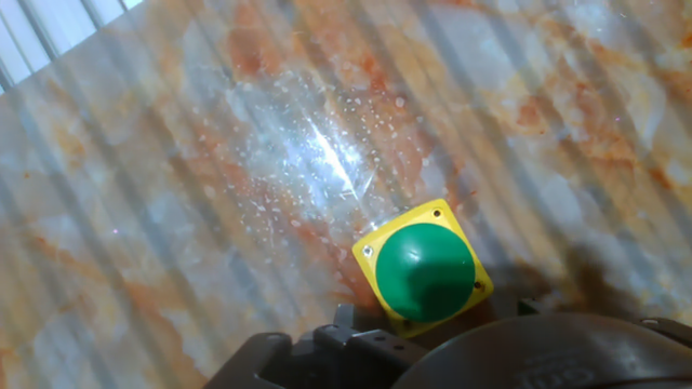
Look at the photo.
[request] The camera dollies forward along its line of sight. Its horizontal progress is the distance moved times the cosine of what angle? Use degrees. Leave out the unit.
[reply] 87
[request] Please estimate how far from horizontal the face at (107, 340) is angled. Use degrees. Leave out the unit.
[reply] 0
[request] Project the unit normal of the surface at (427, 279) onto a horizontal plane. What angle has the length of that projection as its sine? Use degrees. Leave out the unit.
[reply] 5
